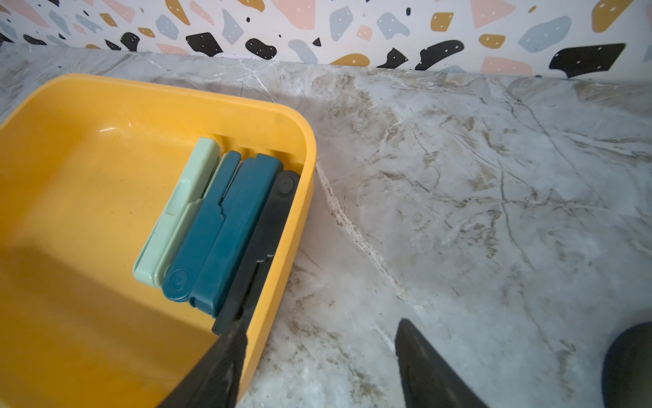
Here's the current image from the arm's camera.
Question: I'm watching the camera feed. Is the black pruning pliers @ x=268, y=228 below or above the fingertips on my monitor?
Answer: The black pruning pliers @ x=268, y=228 appears above the fingertips in the picture.

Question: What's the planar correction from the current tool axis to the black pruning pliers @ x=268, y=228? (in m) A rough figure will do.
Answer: It's 0.05 meters to the left and 0.02 meters down in the gripper's frame.

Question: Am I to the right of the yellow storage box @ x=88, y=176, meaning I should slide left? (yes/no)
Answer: Yes

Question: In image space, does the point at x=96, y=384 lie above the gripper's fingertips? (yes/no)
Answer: No.

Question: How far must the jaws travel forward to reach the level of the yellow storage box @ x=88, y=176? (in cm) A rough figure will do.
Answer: Around 20 centimeters forward.

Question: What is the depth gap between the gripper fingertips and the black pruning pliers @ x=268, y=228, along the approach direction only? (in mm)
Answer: 107 millimeters or so.

